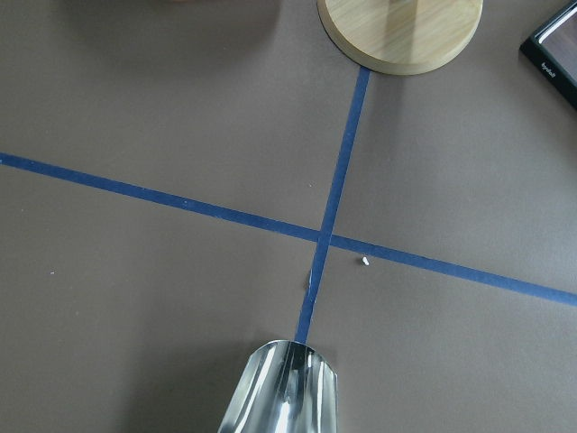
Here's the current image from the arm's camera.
Operator: Where along the depth axis is pixel column 515, row 214, counting from the camera, in millimeters? A rough figure will do. Spell it out.
Robot: three hundred sixty-one millimetres
Operator: Where along the depth axis is pixel column 500, row 45, counting from the camera, in millimeters? A rough figure will do. Spell it out.
Robot: three hundred eighty millimetres
Operator: Where along the depth axis is pixel column 5, row 280, counting from the camera, in millimeters? A rough figure will do. Spell it out.
Robot: three hundred forty-six millimetres
